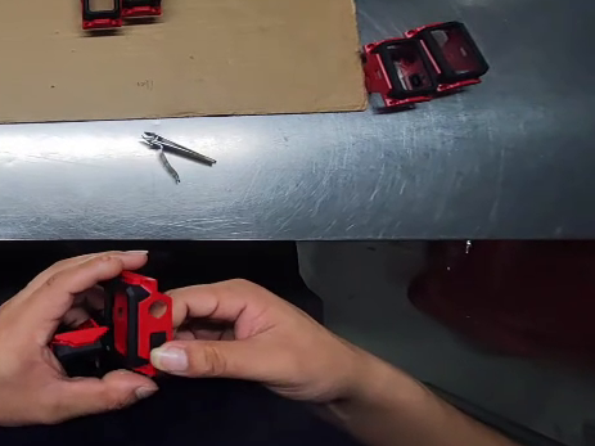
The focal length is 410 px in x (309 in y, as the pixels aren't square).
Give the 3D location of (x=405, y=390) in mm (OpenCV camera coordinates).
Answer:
(47, 115, 287)

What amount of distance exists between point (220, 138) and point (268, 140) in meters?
0.035

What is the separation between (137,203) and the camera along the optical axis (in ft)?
0.987

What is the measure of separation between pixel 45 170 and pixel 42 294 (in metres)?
0.147

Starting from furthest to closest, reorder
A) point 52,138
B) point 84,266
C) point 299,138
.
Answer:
1. point 299,138
2. point 52,138
3. point 84,266

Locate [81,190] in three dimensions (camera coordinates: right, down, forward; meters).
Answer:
(-0.143, -0.030, 0.283)

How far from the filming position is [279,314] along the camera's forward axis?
0.809 feet

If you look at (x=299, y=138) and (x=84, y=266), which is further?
(x=299, y=138)

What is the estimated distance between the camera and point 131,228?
0.982ft

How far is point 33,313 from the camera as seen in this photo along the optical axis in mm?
178

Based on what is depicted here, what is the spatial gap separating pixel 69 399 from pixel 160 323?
0.067 metres

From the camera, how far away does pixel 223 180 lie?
1.078 feet

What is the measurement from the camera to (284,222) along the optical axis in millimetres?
346

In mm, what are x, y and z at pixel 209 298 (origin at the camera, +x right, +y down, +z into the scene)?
(-41, 55, 237)

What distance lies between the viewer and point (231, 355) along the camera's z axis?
0.714ft

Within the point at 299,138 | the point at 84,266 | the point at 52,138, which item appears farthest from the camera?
the point at 299,138

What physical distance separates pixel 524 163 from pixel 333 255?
36.81 inches

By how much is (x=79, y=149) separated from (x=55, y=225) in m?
0.081

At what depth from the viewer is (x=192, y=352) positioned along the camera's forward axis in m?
0.212

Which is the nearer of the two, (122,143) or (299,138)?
(122,143)

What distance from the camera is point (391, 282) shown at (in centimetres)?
138.3

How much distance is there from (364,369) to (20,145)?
0.910 feet
